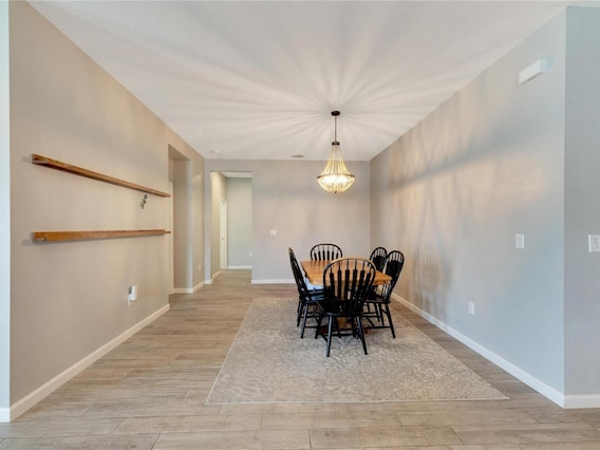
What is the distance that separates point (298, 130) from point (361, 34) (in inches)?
83.9

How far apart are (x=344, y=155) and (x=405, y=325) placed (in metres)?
3.48

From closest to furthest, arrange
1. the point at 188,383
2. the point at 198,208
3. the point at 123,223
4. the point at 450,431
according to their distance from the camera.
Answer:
the point at 450,431, the point at 188,383, the point at 123,223, the point at 198,208

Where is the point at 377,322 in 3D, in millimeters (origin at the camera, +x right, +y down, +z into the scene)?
(938, 1184, 3521)

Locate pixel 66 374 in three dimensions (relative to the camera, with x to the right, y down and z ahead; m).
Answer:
(-1.76, 1.12, 2.16)

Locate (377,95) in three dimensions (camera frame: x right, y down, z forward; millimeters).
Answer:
(817, -1364, 3064)

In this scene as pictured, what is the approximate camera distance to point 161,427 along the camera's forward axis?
5.56 ft

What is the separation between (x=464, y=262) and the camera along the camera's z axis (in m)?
2.93

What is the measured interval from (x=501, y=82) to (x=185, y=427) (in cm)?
341

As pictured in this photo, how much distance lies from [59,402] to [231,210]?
6.72 m

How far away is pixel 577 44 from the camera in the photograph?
189 cm

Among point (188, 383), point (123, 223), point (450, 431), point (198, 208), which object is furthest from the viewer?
point (198, 208)

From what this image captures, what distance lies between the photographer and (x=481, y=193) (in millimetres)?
2686

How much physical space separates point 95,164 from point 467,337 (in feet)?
12.5

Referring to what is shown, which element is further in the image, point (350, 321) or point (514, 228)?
point (350, 321)

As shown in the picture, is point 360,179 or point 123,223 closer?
point 123,223

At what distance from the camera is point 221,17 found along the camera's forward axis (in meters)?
1.93

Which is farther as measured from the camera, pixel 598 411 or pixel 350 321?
pixel 350 321

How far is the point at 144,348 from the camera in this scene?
2.80m

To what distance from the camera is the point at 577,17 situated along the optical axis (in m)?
1.89

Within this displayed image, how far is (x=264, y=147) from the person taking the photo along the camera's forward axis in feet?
16.7

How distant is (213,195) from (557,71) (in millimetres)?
6235

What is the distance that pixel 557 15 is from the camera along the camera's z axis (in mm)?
1932
